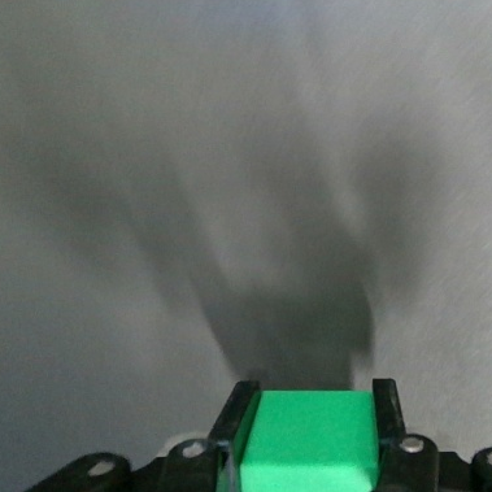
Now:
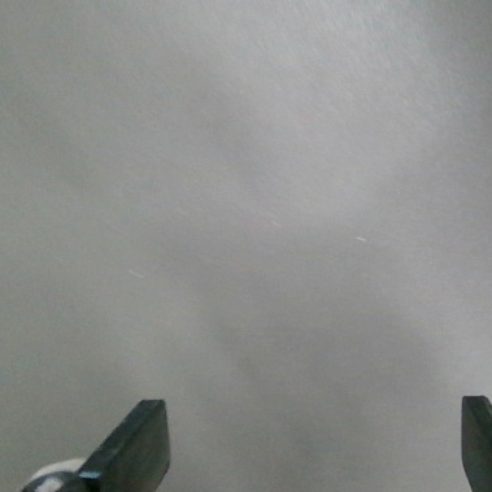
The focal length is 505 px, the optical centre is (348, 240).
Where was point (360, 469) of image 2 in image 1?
[331, 79]
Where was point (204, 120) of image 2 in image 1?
out of view
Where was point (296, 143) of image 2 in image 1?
out of view
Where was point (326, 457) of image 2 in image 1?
[270, 23]
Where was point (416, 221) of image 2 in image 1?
out of view
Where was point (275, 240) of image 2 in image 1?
out of view
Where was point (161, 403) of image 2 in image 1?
on the gripper
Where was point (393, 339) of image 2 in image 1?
out of view
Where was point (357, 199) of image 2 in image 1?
out of view
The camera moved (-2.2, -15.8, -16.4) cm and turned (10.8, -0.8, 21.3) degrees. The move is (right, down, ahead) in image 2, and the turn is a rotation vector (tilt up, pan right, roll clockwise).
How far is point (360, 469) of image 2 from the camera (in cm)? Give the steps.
In image 1: (331, 79)
Lens distortion: small
Corrected for the turn = (331, 79) rotated by (-10.8, 0.8, -21.3) degrees = (300, 192)
Disparity in y = 192 − 469 = -277 px
Pixels from centre = 192 − 240 = -48 px
Depth = (focal length × move down − pixels from centre × move ahead) ÷ disparity = (505 × (-15.8) − (-48) × (-16.4)) ÷ (-277) = (-7979 − 787.2) ÷ (-277) = -8766.2 ÷ (-277) = 31.6 cm
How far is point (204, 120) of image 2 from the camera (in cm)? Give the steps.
In image 1: out of view, so can't triangulate
Depth ≈ 28.1 cm
